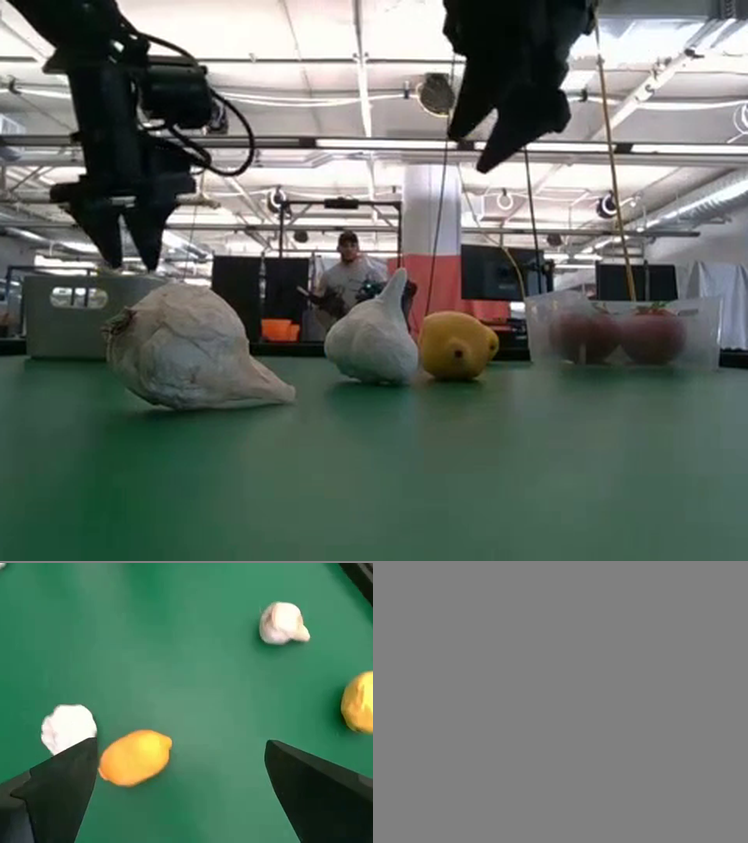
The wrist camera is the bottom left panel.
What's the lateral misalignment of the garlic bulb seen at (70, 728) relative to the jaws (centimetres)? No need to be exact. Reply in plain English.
That's 10 centimeters left.

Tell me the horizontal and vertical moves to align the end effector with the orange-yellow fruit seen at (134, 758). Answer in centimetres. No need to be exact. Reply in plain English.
I'd say 3 centimeters left and 8 centimeters down.

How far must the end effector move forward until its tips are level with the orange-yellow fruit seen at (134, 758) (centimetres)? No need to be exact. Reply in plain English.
About 11 centimeters.

